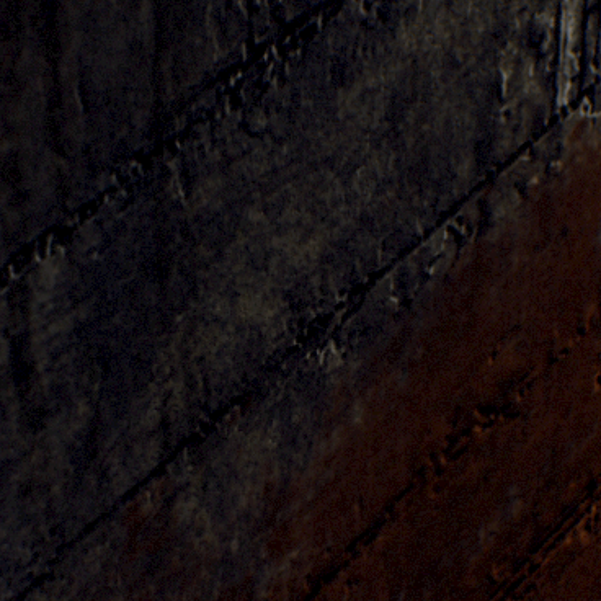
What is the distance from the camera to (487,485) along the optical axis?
771mm

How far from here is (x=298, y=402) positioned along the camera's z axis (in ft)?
2.09

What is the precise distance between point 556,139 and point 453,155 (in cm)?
17

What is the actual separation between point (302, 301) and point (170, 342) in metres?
0.17

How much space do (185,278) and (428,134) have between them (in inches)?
14.0

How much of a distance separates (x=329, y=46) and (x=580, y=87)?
1.24 ft

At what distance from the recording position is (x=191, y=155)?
578mm

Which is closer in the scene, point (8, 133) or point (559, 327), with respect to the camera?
point (8, 133)

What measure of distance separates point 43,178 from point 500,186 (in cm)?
57

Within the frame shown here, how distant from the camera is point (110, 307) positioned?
54cm

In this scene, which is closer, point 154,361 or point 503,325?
point 154,361

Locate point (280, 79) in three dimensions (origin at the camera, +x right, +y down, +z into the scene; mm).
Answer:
(-28, -237, 619)

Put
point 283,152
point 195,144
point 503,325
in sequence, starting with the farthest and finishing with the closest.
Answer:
point 503,325 → point 283,152 → point 195,144

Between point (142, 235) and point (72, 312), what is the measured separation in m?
0.11

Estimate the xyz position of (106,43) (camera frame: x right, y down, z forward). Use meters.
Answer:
(-0.19, -0.25, 0.54)

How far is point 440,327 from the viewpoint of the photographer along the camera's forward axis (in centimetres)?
72

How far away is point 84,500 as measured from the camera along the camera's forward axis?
20.9 inches

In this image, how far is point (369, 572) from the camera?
0.69 meters

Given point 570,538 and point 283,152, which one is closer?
point 283,152

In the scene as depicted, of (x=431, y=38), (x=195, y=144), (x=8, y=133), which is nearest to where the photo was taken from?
(x=8, y=133)

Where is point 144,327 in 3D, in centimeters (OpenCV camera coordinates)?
(-17, 3, 56)

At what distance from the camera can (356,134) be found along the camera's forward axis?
26.0 inches

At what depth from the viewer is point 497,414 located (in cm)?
77
